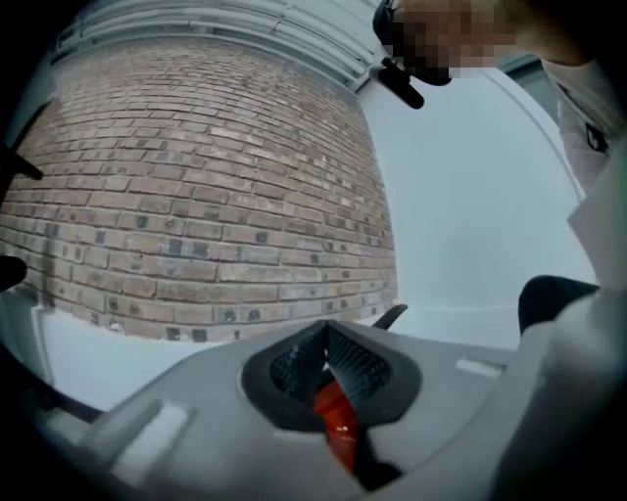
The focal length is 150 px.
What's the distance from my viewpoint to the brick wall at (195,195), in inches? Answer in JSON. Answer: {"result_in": 14.1}
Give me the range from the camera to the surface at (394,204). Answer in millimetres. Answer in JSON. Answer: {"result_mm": 889}
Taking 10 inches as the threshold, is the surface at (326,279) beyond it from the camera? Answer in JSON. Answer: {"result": true}
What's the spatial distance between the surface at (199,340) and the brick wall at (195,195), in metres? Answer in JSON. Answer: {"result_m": 0.418}
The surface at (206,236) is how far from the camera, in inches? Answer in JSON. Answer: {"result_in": 14.3}
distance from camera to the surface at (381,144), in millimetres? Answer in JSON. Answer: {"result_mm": 984}
